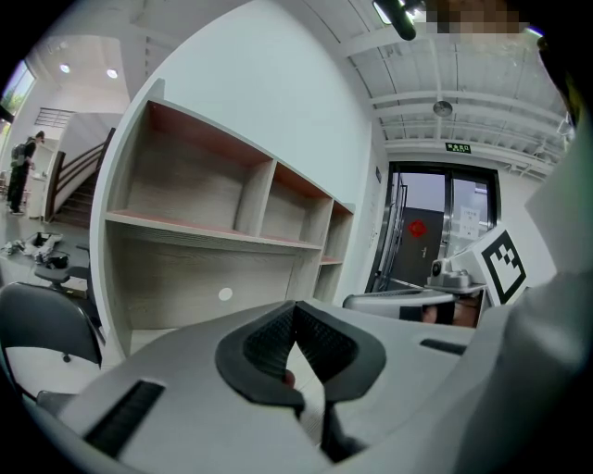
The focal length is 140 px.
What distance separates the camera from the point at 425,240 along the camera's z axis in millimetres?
2543

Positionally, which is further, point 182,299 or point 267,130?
point 267,130

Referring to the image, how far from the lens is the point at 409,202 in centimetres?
261.3

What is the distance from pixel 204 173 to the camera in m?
0.321

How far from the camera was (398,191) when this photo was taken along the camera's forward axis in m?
2.098

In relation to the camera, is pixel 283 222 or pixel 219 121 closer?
pixel 219 121

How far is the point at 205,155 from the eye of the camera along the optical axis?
0.308 metres

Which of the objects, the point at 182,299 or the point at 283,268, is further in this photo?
the point at 283,268

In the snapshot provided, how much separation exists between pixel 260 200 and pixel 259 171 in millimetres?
92

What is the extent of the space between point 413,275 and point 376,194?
2.459 meters

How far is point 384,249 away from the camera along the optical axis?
215.2cm

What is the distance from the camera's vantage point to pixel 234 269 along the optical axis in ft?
1.445

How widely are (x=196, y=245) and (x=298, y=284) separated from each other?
16.94 inches

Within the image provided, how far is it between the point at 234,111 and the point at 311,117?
0.395 metres

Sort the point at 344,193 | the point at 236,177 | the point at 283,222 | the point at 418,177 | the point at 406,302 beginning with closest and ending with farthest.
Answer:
1. the point at 406,302
2. the point at 236,177
3. the point at 283,222
4. the point at 344,193
5. the point at 418,177

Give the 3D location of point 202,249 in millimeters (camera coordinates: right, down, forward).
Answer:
(-265, 42, 354)

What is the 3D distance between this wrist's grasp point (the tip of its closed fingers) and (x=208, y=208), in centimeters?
37.0

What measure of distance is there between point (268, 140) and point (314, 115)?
34.5 centimetres

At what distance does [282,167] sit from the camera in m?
0.365

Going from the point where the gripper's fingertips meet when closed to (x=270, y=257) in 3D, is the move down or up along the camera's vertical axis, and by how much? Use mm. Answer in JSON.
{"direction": "down", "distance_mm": 37}

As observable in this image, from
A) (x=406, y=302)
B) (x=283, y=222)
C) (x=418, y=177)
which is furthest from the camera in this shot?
(x=418, y=177)

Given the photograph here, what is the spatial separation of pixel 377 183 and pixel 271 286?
70.05 inches

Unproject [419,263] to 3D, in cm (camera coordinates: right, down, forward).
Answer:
(287.9, 66.6, 260.1)

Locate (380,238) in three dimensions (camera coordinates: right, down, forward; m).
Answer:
(1.384, 0.057, 2.082)

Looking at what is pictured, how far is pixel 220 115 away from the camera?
299 millimetres

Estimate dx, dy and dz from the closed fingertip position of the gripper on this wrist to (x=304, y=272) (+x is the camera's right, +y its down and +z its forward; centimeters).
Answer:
(2.9, 10.9, 47.7)

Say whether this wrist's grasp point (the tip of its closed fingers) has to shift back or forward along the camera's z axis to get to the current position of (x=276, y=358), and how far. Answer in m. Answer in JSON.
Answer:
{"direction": "back", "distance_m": 0.033}
